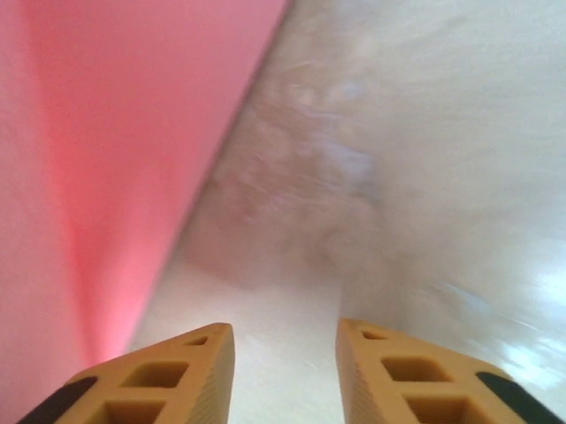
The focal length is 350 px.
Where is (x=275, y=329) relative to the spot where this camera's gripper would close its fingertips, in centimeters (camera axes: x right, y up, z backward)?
(-0.2, -0.4, -1.7)

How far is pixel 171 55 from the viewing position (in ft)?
0.30

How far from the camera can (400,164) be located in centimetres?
8.0

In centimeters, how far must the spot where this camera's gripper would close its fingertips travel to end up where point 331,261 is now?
2.4

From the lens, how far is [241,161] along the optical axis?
9.6 cm

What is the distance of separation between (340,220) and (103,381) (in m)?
0.06

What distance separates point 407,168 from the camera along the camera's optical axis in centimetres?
8.0

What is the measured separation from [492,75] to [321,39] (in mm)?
36

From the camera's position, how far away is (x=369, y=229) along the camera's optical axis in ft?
0.29

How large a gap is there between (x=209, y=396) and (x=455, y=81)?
81mm

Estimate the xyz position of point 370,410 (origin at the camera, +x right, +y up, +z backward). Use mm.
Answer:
(16, -36, -61)

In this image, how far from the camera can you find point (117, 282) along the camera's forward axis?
12.9cm

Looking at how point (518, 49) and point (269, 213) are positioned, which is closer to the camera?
point (518, 49)

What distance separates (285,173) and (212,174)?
2.3 cm

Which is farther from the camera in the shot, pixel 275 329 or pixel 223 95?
pixel 275 329

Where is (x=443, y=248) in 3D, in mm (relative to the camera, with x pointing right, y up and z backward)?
(39, -9, -83)

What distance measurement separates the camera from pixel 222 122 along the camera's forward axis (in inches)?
3.68

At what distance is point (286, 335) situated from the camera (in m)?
0.11

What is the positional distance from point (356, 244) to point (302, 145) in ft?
0.10

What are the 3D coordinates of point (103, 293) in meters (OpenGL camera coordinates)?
(-0.068, -0.033, -0.133)

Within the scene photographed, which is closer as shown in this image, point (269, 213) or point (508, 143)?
point (508, 143)

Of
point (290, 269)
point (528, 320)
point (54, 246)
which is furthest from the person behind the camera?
point (54, 246)

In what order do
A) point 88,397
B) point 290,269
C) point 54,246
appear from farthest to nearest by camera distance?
point 54,246, point 290,269, point 88,397

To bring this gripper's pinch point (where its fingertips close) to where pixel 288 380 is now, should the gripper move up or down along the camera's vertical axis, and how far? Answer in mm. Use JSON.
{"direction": "down", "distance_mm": 23}

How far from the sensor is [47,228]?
123 mm

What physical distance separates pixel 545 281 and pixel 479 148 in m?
0.03

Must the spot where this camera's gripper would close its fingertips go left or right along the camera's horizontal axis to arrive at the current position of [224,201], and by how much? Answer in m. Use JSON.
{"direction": "left", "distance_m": 0.017}
